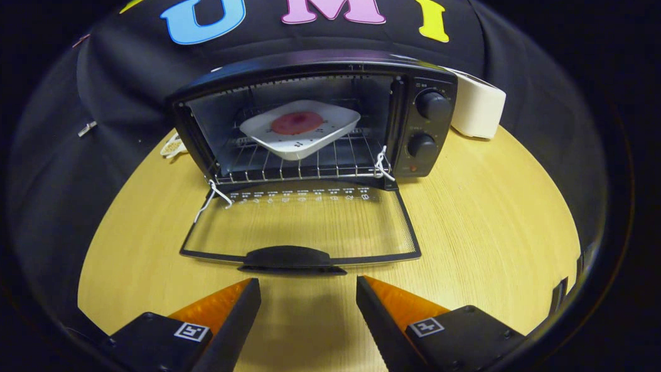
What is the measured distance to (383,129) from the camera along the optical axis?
8.99 inches

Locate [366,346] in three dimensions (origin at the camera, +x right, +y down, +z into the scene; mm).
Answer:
(42, 177, 138)

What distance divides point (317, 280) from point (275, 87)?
39.6 centimetres

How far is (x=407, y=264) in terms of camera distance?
0.21 m

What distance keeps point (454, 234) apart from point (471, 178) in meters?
0.15

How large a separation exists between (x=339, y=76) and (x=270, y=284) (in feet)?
0.83

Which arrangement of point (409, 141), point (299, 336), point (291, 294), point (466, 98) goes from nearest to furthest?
point (299, 336)
point (291, 294)
point (409, 141)
point (466, 98)

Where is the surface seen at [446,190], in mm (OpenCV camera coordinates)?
(185, 6, 291)

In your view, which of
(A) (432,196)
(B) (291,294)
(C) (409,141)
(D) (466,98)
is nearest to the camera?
(B) (291,294)

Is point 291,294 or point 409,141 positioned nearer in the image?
point 291,294

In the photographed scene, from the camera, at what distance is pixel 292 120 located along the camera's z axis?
0.29 meters

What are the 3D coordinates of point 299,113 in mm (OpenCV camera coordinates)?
(-46, -132, 305)

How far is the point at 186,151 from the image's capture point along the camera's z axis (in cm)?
39.9

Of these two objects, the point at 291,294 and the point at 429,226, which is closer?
the point at 291,294

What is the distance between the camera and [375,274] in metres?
0.20

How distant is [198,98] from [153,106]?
66.8 centimetres

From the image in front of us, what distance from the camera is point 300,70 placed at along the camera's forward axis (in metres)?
0.16

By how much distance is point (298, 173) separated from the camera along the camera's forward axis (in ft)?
0.83

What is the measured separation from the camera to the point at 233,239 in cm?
23.4

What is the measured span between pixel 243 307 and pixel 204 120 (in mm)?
238

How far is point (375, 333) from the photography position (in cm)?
8.7

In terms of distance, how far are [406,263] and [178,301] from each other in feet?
0.93

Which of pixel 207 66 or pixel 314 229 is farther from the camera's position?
pixel 207 66
